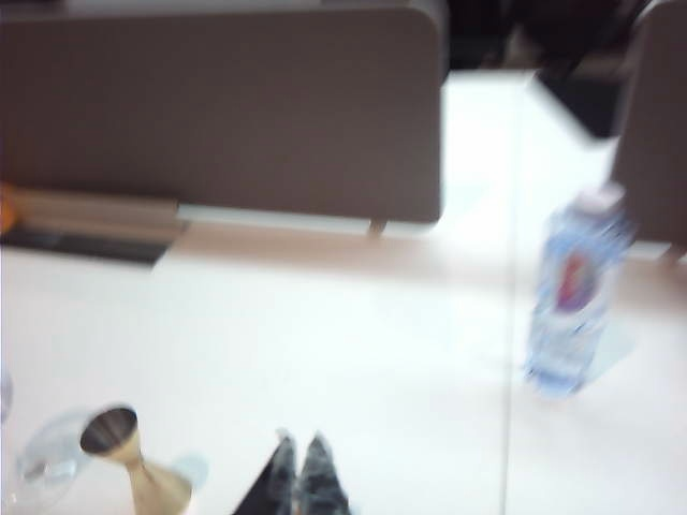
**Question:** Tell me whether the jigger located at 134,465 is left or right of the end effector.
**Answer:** Left, as far as I can tell.

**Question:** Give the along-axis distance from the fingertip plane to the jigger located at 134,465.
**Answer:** Roughly 0.187 metres ahead of the tips.

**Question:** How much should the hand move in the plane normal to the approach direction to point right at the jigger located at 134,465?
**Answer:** Shift 0.171 metres left and 0.273 metres down.

